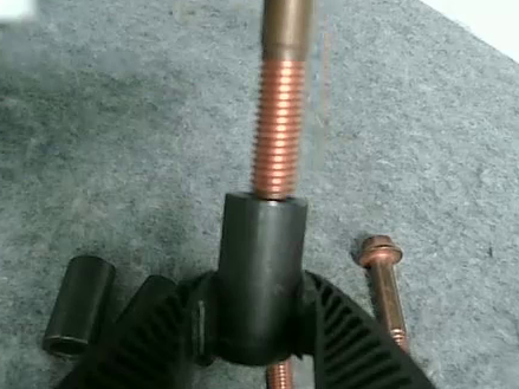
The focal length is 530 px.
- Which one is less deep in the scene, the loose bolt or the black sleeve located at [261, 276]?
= black sleeve
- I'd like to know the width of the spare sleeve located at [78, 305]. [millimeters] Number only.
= 19
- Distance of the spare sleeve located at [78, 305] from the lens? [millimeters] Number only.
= 187
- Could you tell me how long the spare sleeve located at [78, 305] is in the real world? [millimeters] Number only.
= 36
